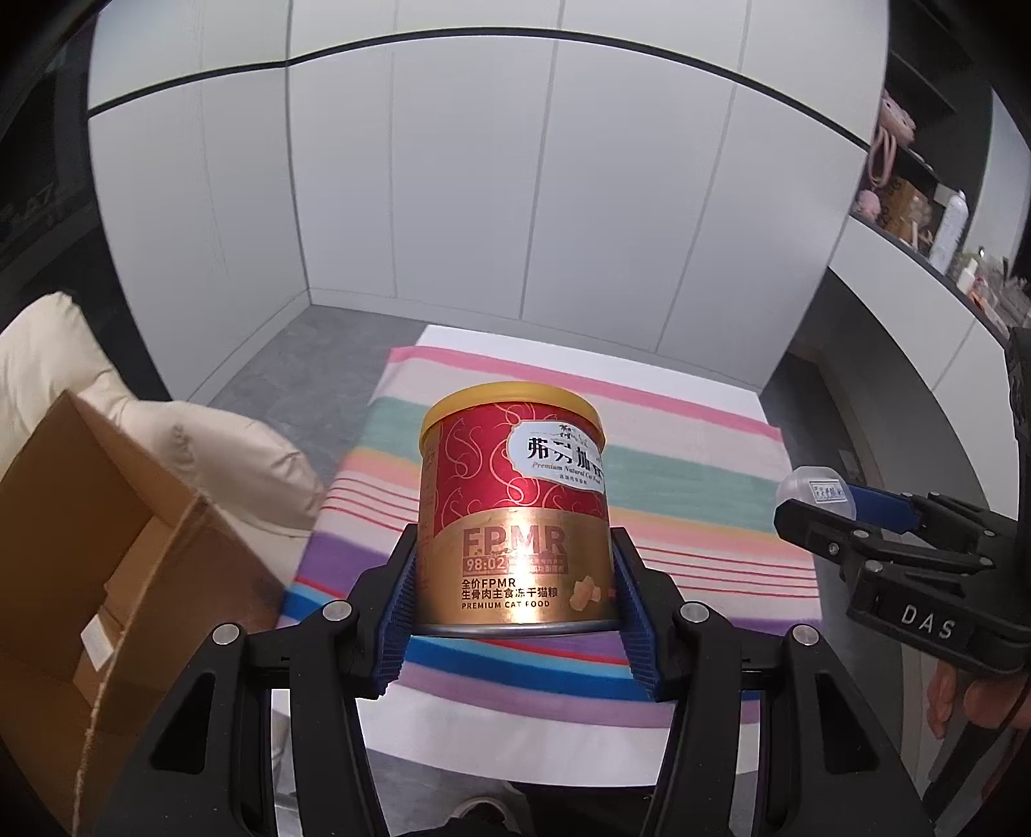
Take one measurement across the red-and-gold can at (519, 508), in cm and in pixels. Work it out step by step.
Actual size ≈ 4.9 cm
Opposite edges: (418, 513), (606, 504)
Size in pixels = √((606 - 418)² + (513 - 504)²) = 188 px
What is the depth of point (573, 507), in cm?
9.1
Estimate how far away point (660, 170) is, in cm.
83.1
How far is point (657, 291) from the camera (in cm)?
109.7
